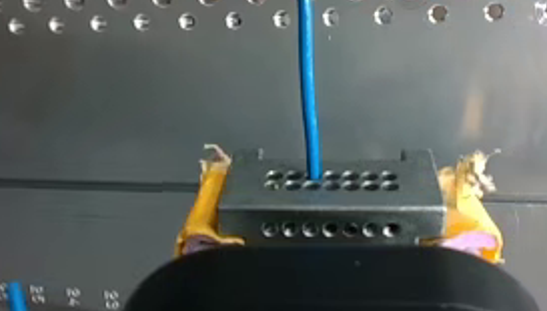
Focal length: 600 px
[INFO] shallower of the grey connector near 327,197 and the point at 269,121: The grey connector near 327,197.
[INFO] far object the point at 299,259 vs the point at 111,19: The point at 111,19.
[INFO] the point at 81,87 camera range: 27.2 cm.
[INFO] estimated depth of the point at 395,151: 23.8 cm.
